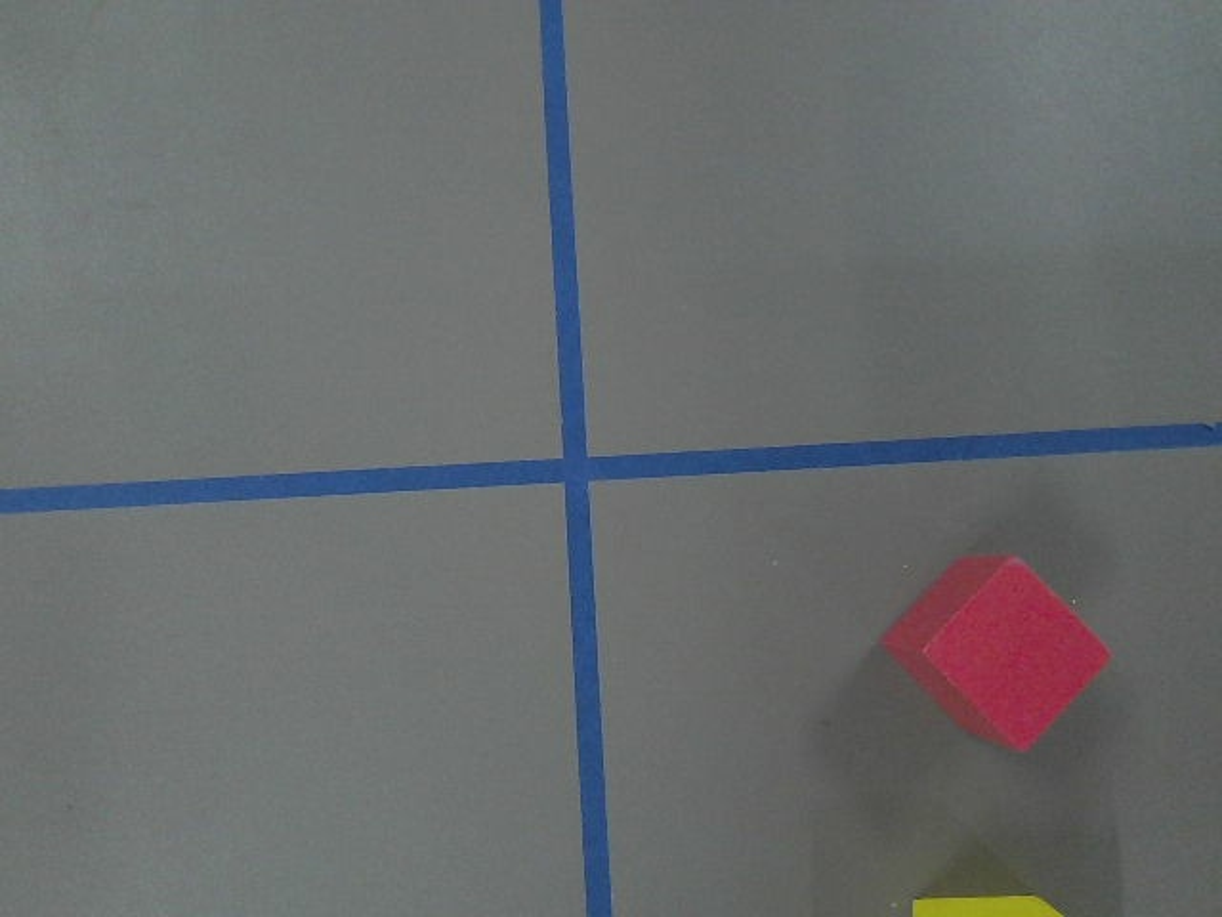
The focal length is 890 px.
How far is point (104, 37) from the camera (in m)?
0.385
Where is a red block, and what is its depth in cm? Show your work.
Position in the image: (990, 640)
Edges: (933, 584), (1060, 711)
Size in pixels = sqrt((1060 - 933)**2 + (711 - 584)**2) = 180 px
Physical size ~ 6.4 cm
Depth = focal length * physical size / size in pixels = 890 * 6.4 / 180 = 31.6 cm
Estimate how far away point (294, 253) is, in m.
0.376
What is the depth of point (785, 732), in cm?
35.9
